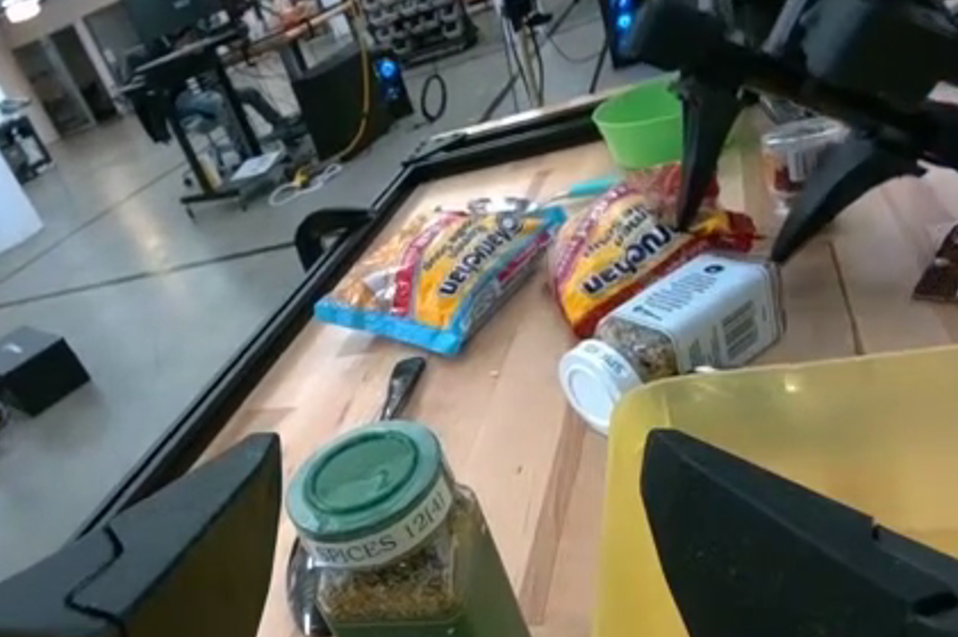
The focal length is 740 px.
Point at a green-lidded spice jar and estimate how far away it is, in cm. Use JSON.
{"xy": [417, 597], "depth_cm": 19.9}
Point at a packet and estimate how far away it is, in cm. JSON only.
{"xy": [426, 287], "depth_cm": 46.2}
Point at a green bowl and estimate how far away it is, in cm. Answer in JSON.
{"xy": [649, 130], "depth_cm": 56.6}
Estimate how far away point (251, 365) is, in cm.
51.8
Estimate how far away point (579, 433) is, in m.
0.35
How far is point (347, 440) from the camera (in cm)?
22.1
